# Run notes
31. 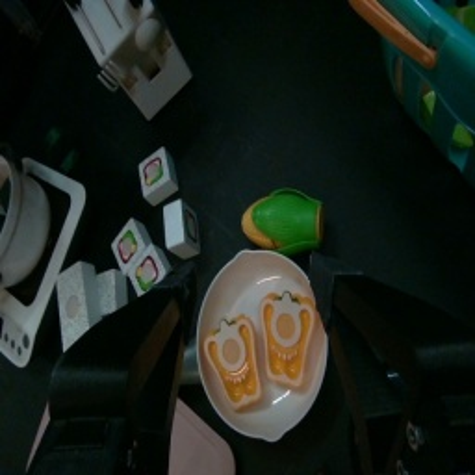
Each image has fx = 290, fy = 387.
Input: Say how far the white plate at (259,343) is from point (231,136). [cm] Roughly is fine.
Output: 18
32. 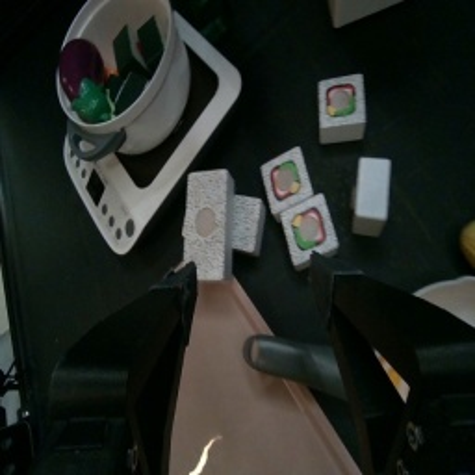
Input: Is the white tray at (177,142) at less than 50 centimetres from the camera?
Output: yes
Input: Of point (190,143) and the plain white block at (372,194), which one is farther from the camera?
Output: point (190,143)
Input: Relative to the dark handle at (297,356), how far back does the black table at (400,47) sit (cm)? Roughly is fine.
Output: 6
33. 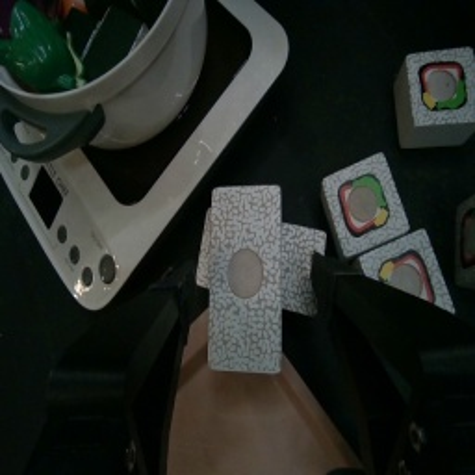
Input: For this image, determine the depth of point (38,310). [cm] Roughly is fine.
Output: 20
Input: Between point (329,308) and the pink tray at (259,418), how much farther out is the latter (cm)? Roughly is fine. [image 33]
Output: 4
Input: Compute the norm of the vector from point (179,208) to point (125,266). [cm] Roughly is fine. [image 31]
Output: 8
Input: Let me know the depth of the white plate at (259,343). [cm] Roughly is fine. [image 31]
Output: 25
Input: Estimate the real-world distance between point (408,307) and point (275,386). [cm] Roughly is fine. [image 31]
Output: 17
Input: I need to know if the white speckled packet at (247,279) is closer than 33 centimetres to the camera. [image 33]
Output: yes
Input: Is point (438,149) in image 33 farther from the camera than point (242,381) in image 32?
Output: no
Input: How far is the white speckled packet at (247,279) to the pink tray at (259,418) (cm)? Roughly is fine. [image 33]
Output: 6
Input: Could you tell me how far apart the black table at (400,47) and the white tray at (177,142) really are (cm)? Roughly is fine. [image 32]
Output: 22
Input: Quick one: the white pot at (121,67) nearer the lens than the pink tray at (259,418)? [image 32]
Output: no
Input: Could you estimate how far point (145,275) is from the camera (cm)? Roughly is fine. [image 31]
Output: 31
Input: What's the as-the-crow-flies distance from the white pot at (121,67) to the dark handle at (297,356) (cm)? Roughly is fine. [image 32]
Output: 25
